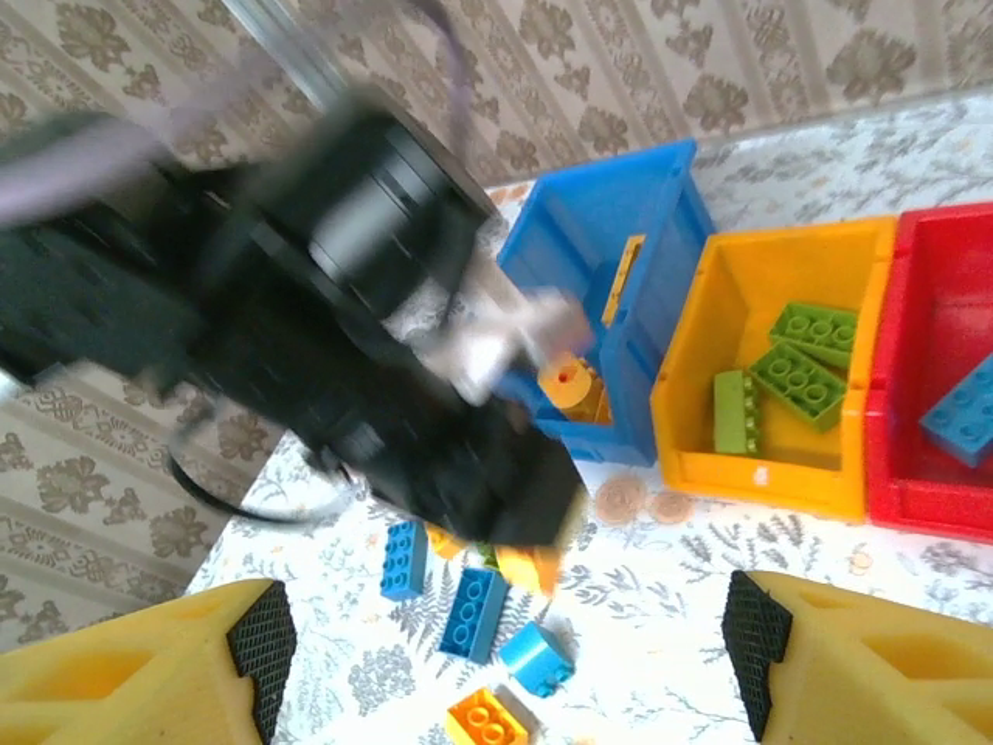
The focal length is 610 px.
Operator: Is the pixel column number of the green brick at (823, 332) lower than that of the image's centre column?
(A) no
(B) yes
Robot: A
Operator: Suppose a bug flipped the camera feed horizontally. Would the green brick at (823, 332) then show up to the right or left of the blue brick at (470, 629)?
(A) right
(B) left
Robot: B
